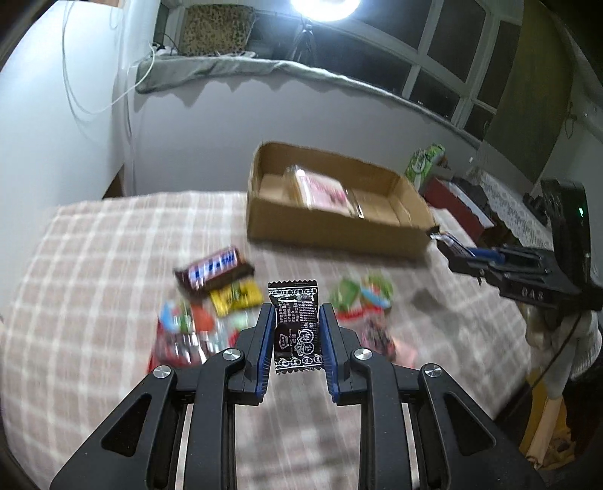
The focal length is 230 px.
Planning a pinch grasp: is the brown chocolate bar at (212, 273) narrower than the 1.8 cm finger gap?

No.

